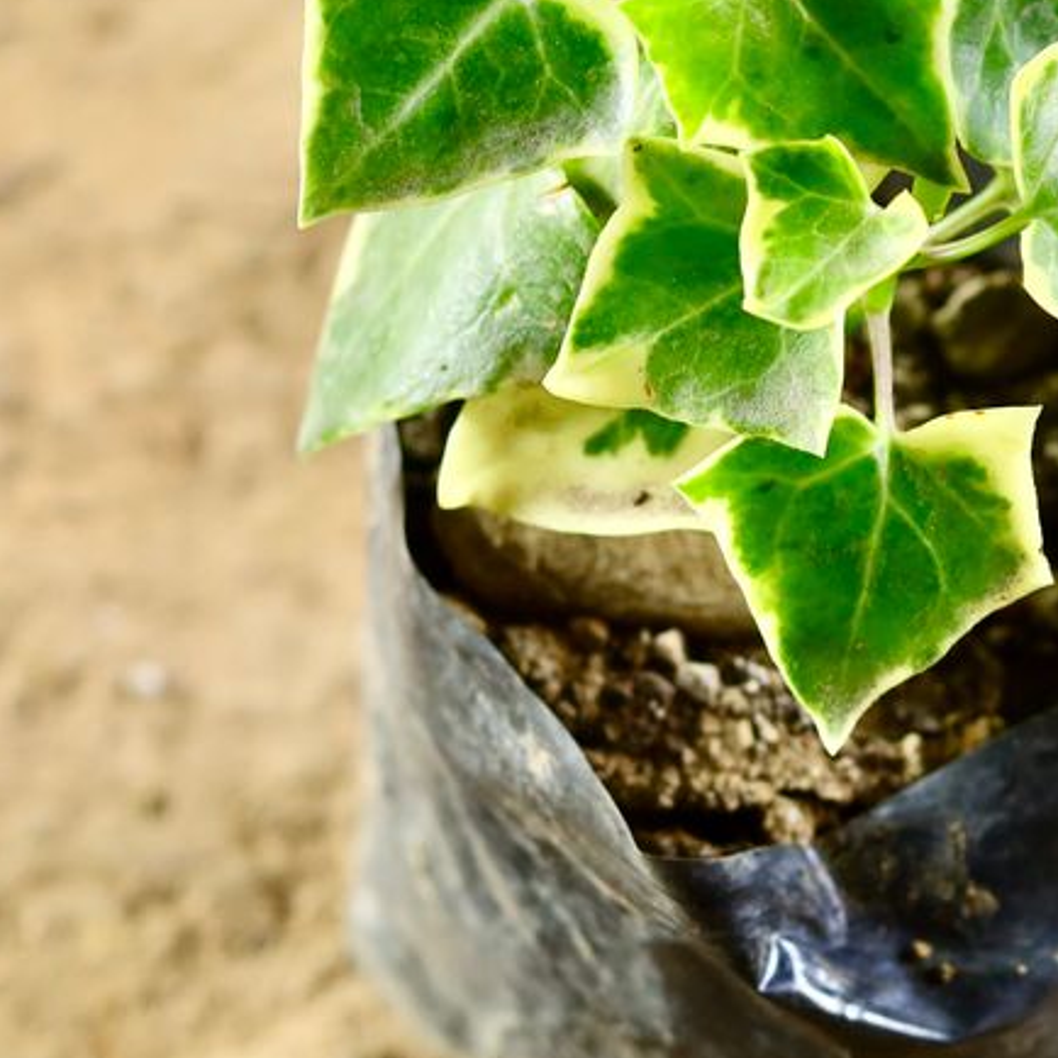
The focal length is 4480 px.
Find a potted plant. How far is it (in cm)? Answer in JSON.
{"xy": [781, 376], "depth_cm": 49.8}
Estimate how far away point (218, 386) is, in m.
0.762
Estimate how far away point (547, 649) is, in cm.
56.8
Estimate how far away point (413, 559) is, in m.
0.561
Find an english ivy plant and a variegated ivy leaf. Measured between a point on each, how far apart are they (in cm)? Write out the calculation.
English ivy plant: pixel (752, 18), depth ≈ 49.3 cm
Variegated ivy leaf: pixel (876, 547), depth ≈ 50.8 cm
Difference across the image ≈ 6.1 cm
Depth difference = 50.8 - 49.3 = 1.5 cm
Distance = √(difference across the image² + depth difference²) = √(6.1² + 1.5²) = 6.3 cm
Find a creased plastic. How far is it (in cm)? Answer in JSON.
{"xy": [830, 966], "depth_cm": 54.1}
